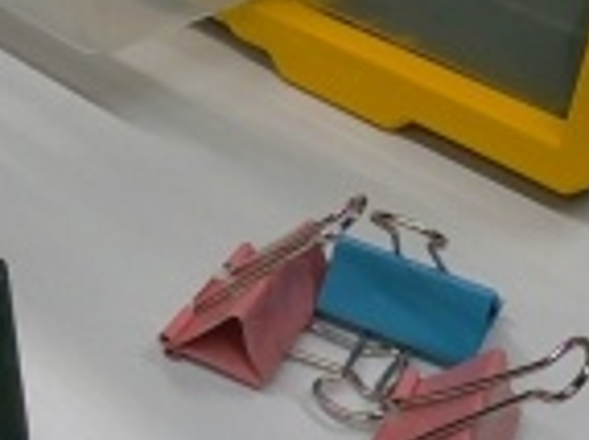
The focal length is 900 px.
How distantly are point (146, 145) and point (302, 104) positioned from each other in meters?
0.061

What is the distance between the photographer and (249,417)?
20.1cm

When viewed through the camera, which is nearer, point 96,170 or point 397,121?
point 96,170

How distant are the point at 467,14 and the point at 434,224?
69 millimetres

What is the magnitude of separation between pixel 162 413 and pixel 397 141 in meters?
0.141

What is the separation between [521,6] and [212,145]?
0.107 metres

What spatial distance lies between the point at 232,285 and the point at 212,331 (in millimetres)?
12

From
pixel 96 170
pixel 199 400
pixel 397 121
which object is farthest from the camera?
pixel 397 121

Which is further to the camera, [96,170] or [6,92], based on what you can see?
[6,92]

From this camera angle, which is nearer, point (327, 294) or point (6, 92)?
point (327, 294)

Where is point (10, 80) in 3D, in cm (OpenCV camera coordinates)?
(-9.7, -4.8, 31.9)

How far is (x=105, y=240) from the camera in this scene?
0.817 ft

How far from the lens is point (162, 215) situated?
26.0 cm

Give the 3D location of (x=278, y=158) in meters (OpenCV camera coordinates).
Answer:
(-0.005, -0.020, 0.291)

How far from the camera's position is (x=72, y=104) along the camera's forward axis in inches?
12.14

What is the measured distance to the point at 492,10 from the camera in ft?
0.901

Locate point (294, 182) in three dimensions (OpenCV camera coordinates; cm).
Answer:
(0.1, -1.1, 28.0)

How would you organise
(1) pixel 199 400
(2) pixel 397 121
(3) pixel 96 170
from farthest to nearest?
1. (2) pixel 397 121
2. (3) pixel 96 170
3. (1) pixel 199 400

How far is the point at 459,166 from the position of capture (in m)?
0.295

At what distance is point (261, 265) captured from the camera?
21.9 cm

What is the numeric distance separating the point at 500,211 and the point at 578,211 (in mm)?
26

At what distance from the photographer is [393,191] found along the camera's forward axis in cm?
28.0

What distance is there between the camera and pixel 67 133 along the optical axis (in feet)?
0.964
